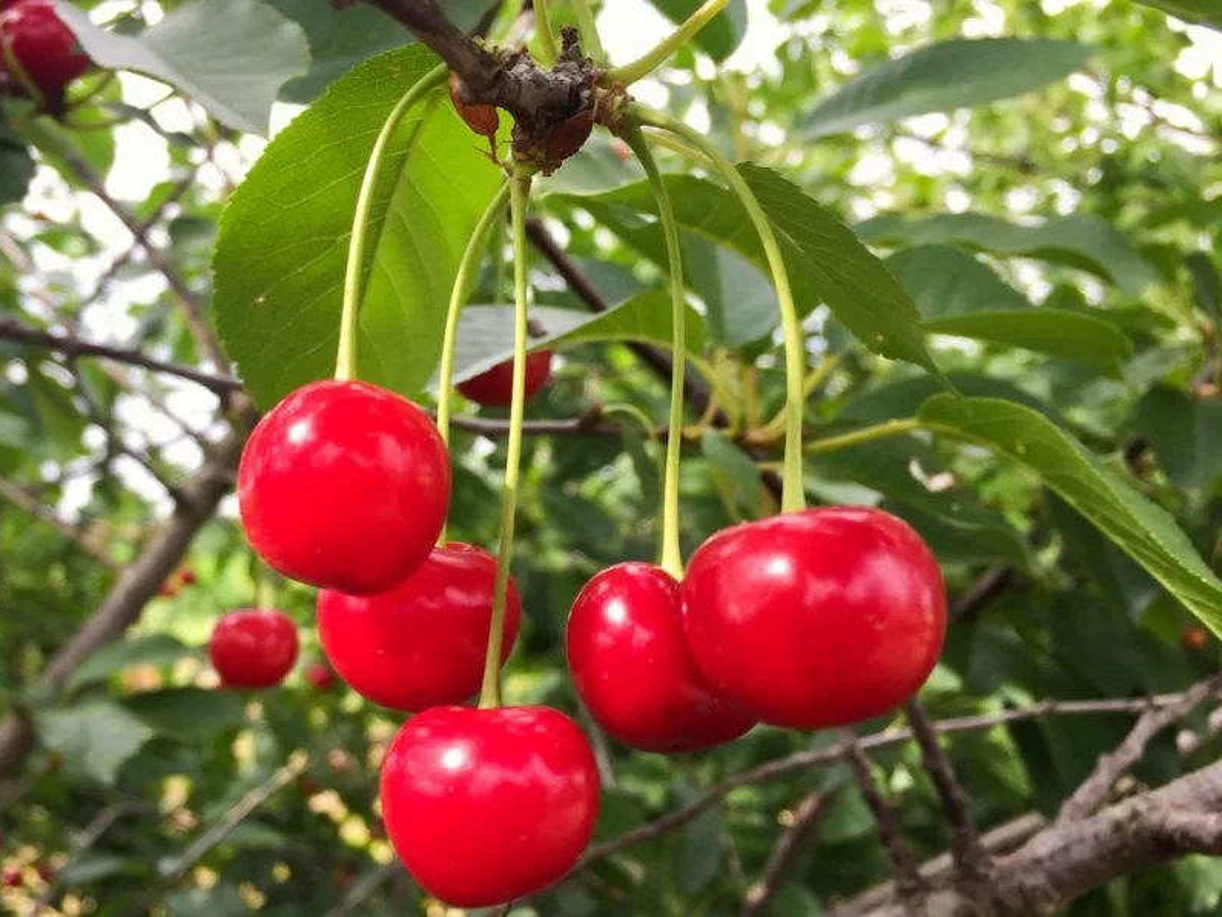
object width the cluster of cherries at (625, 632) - 66 mm
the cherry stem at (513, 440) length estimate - 55 mm
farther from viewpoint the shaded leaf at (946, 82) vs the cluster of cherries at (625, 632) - the shaded leaf
